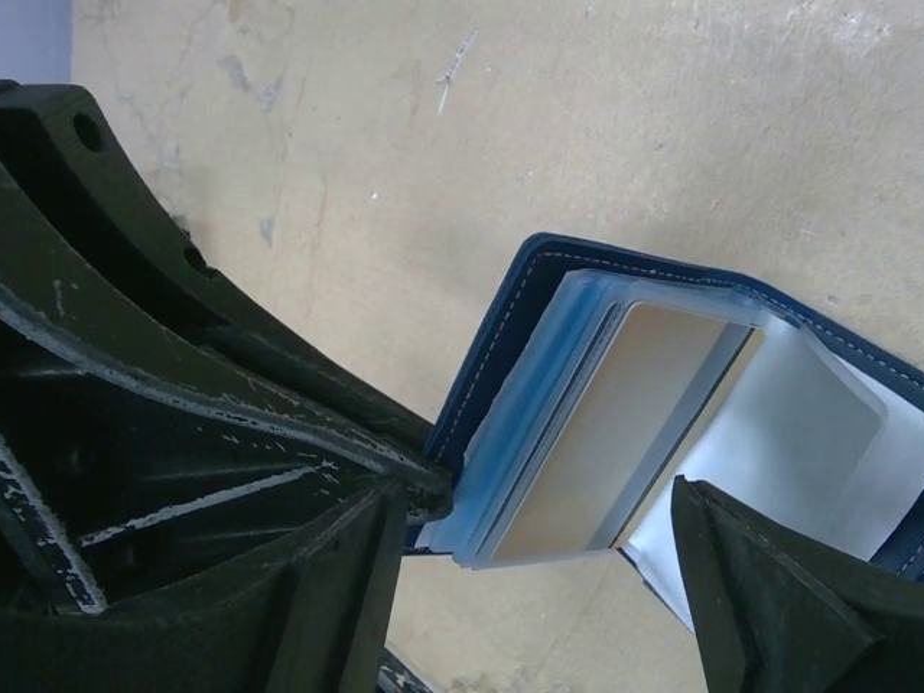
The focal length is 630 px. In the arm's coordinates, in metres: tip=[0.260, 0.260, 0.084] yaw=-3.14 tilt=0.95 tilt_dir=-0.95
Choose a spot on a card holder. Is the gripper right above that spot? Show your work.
Card holder: at (552, 256)
Going straight down, the gripper lands at: (585, 452)
Error right in the image ~ 0.009 m (measured parallel to the ground, though from here the point appears left of the landing spot)
Error up in the image ~ 0.048 m
Image right, in the arm's axes = (cos(yaw), sin(yaw)) = (cos(-3.14), sin(-3.14)) = (-1.000, -0.002)
Image up, in the arm's axes = (-sin(yaw), cos(yaw)) = (0.002, -1.000)
Move = error right * image right + error up * image up = 0.009 * (-1.000, -0.002) + 0.048 * (0.002, -1.000) = (-0.009, -0.048) m
Goal = tip + move = (0.260, 0.260) + (-0.009, -0.048) = (0.251, 0.212) m
Length of the move = sqrt((-0.009)**2 + (-0.048)**2) = 0.049 m
Lined up (within 0.02 m)? 0.049 >= 0.02, so no
